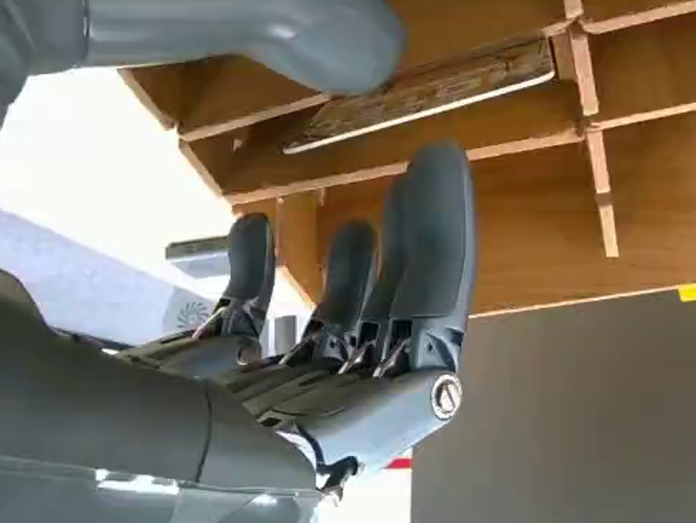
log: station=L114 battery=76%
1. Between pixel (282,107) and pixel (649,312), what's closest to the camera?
Pixel (282,107)
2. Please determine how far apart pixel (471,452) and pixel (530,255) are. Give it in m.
0.140 m
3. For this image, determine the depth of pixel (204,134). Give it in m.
0.165 m
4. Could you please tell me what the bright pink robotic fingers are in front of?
The robotic fingers are actually dark grey, not pink, and they are in front of a wooden unit with compartments.
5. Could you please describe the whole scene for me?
A dark grey robotic hand with its fingers extended is in the foreground, in front of a brown wooden unit divided into compartments. A flat panel with a pale edge rests in one of the compartments. There is a plain grey surface at the lower right and a bright white area at the left.
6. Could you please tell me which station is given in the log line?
Station L114.
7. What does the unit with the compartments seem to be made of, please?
It seems to be wood.
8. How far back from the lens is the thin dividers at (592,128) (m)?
0.145 m
